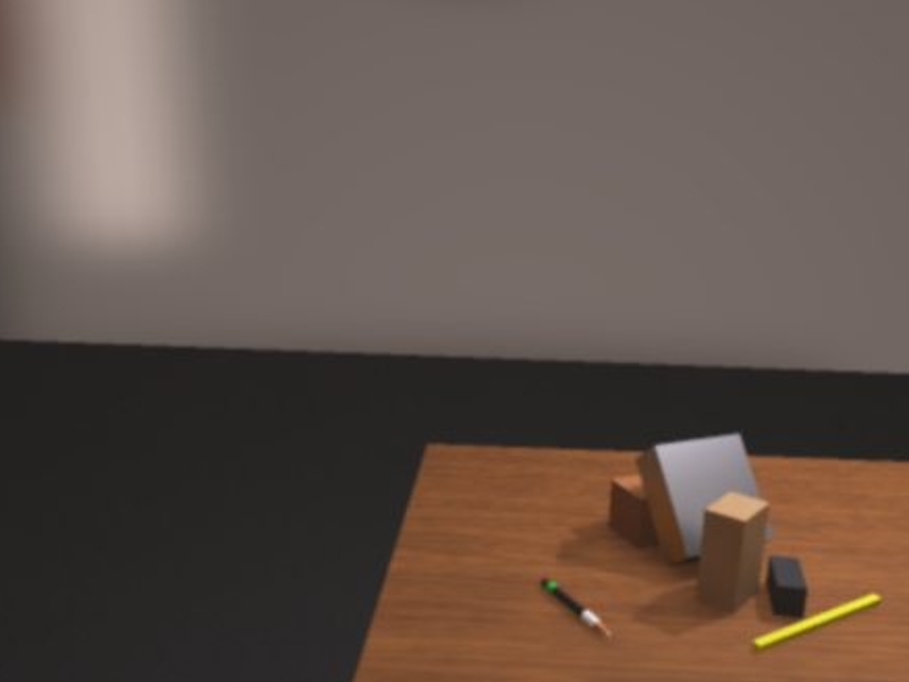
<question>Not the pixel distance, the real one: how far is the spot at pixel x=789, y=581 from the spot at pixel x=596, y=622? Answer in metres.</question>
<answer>0.20 meters</answer>
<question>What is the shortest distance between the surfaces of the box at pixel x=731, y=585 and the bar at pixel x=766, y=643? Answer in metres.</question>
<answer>0.05 meters</answer>
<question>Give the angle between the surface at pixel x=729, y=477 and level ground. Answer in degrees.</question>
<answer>52 degrees</answer>
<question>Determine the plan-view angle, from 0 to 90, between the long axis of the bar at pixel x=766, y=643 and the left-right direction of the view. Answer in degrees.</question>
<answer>29 degrees</answer>
